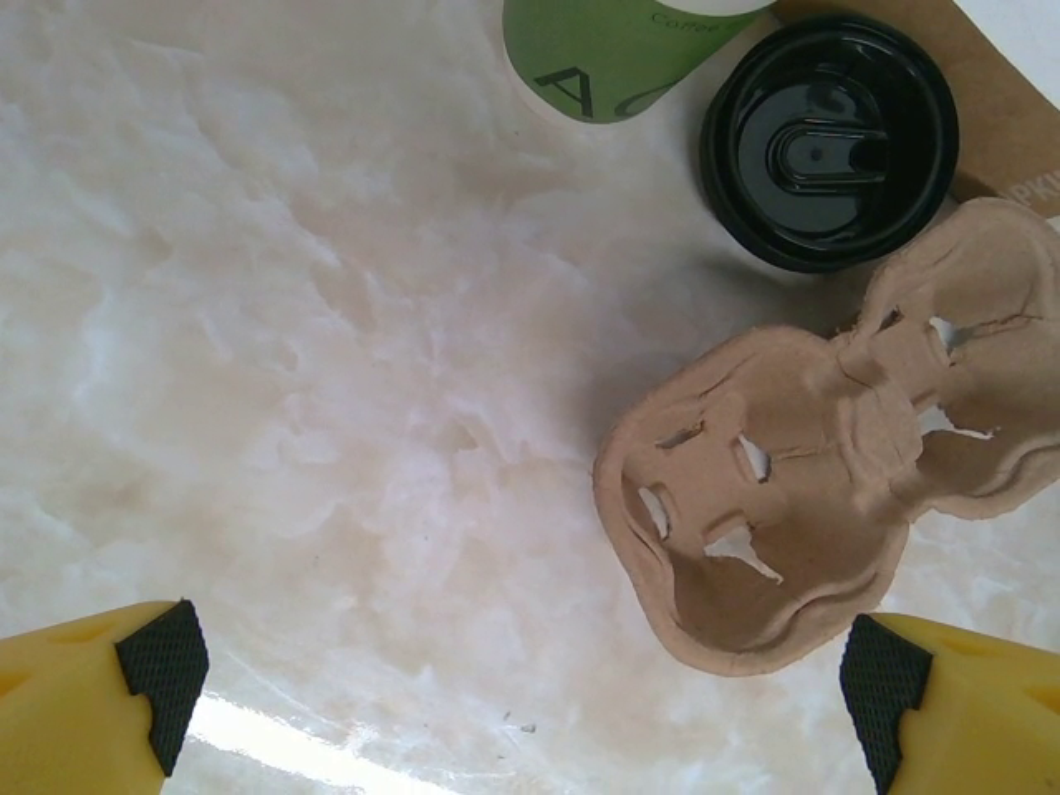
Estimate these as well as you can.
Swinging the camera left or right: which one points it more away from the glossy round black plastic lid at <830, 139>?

Left

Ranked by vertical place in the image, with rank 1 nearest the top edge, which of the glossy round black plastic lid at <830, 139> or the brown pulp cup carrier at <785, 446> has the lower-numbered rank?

The glossy round black plastic lid

